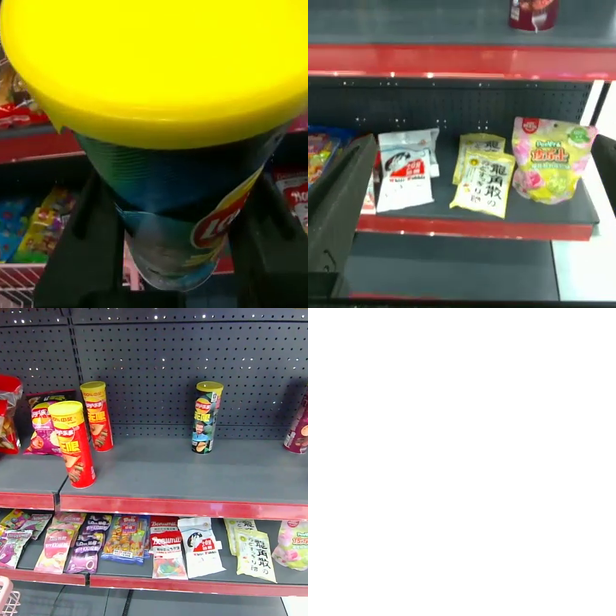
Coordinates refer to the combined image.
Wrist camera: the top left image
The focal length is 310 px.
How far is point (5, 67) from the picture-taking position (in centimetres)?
53.1

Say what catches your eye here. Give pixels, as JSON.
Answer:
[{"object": "yellow-lidded chip can", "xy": [178, 58]}]

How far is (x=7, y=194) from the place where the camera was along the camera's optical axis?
98.1 cm

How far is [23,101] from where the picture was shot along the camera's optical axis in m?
0.506

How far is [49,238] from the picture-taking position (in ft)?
2.714

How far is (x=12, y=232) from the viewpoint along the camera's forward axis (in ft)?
2.883

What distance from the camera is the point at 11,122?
51.6 centimetres

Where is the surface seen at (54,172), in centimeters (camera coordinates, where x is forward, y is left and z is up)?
(95.3, 30.8, -5.8)

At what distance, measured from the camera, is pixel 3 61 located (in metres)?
0.535

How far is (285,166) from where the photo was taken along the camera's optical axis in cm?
89.5

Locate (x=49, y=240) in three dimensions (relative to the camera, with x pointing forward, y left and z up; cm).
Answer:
(82.1, 28.2, -23.4)

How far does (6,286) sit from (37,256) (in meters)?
0.163

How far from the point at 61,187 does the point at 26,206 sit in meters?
0.118
